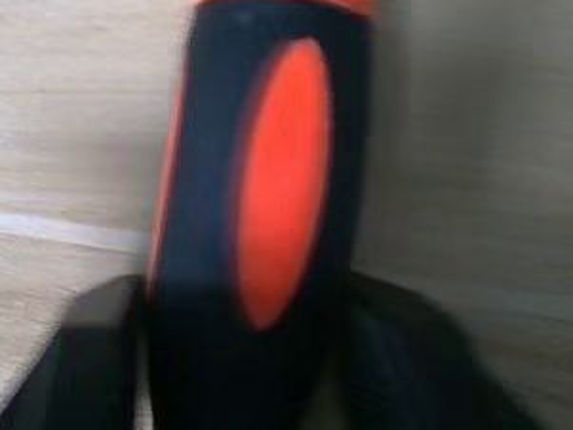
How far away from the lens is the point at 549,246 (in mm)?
112

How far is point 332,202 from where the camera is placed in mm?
92

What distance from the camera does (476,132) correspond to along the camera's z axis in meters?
0.113

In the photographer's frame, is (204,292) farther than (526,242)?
No

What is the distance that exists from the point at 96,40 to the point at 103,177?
2.1cm

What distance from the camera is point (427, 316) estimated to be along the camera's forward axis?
3.48 inches

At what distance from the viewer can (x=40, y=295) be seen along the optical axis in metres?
0.109

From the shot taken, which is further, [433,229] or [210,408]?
[433,229]

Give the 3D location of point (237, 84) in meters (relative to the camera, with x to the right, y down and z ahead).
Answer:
(-0.006, -0.015, 0.089)

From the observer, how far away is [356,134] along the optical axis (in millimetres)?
93

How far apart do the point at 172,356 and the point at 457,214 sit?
0.046m

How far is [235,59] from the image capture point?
9.0cm

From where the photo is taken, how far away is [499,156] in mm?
112

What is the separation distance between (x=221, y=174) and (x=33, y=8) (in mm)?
48

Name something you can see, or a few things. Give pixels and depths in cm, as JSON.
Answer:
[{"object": "screwdriver", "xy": [254, 286], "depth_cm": 9.0}]

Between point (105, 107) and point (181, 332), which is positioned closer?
point (181, 332)

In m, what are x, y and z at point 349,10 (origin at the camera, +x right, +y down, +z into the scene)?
(0.007, -0.025, 0.094)

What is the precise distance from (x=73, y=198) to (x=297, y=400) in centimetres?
4.6
